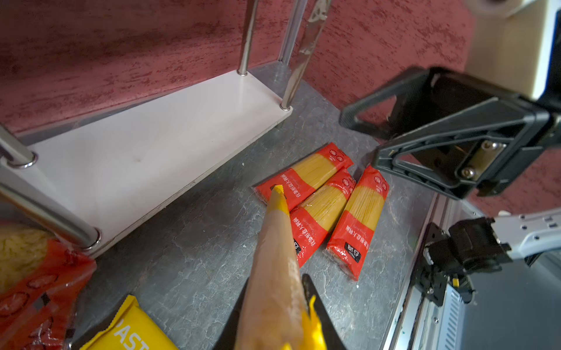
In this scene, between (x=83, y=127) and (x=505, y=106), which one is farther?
(x=83, y=127)

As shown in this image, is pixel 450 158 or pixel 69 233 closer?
pixel 450 158

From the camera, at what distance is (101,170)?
0.310 m

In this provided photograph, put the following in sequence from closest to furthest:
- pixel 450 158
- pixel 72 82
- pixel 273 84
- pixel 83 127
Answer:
1. pixel 450 158
2. pixel 83 127
3. pixel 72 82
4. pixel 273 84

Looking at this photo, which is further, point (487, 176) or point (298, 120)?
point (298, 120)

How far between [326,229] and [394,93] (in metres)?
0.308

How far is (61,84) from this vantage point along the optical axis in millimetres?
384

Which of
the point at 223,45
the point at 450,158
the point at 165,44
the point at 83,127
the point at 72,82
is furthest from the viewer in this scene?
the point at 223,45

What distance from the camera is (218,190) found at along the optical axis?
0.422m

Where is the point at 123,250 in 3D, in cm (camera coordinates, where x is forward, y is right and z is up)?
(31.8, -24.9, -11.5)

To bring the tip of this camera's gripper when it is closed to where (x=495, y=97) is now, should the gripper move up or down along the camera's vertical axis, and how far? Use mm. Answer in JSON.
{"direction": "up", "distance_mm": 96}

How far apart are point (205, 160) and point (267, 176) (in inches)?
6.05

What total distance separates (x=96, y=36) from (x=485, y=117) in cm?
57.3

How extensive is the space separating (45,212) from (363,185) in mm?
541

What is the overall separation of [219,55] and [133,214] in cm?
50.7

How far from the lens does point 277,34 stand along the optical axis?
0.733 meters

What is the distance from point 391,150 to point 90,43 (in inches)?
21.28

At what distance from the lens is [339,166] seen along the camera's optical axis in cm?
52.8

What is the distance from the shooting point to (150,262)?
31.9 centimetres

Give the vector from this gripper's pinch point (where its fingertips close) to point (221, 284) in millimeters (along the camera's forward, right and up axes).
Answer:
(237, -94, -123)

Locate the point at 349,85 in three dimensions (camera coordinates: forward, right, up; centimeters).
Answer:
(72.8, 26.4, 30.5)

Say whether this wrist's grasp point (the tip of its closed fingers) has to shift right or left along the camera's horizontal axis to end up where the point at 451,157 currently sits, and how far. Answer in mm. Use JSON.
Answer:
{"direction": "right", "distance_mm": 125}

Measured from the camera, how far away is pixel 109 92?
0.454 metres

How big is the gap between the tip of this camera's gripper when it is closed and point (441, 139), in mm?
130

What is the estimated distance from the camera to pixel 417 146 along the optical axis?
12.8 centimetres

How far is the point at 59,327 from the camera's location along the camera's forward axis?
240 millimetres

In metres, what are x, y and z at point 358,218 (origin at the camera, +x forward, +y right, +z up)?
(0.446, 0.182, -0.095)
